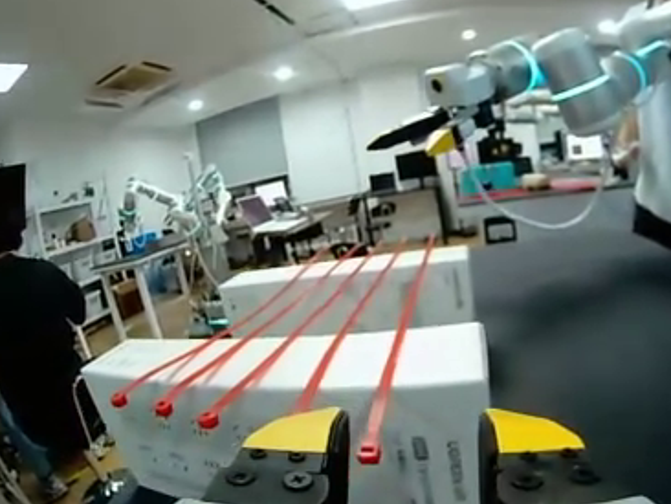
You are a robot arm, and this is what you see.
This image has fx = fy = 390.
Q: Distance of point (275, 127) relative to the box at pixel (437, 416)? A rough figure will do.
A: 5.9 m
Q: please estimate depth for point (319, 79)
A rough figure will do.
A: 5.0 m
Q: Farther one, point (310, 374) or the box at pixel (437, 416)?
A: Point (310, 374)
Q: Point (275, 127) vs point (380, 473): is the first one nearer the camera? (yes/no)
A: No
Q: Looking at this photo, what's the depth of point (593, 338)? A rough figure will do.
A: 0.3 m
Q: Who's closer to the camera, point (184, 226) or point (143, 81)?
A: Point (184, 226)
